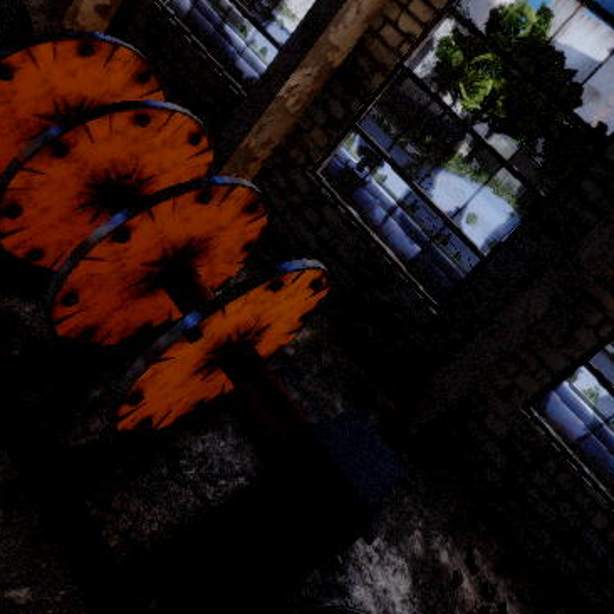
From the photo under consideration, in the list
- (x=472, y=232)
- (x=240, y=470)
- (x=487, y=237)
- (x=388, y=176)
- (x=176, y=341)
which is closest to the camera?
(x=176, y=341)

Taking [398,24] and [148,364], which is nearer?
[148,364]

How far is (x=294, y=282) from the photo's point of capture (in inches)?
160

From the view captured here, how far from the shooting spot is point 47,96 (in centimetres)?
476

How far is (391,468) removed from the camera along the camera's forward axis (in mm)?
3993

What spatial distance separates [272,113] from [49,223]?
3891mm

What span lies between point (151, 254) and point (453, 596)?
4857 mm

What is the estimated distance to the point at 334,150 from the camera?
7.86 meters

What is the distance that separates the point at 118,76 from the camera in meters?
5.00

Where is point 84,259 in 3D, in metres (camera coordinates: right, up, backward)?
(-1.48, 0.35, -3.82)

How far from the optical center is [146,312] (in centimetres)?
506

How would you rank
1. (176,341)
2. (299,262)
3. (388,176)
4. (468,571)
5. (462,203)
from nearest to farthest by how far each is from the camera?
1. (176,341)
2. (299,262)
3. (468,571)
4. (388,176)
5. (462,203)

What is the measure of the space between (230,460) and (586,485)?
4.40 meters

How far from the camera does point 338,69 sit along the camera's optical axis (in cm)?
760

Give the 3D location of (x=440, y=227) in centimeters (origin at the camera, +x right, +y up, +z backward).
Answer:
(505, 303, -1945)

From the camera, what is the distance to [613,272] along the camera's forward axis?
19.9 ft

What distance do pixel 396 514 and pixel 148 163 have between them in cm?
461

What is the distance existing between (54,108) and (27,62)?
0.53m

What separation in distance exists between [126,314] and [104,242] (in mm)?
1149

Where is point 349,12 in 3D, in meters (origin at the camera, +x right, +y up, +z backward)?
(0.58, 3.95, -6.77)

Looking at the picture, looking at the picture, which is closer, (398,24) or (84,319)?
(84,319)

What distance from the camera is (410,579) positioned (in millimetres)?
5824

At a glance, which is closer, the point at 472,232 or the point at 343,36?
the point at 343,36
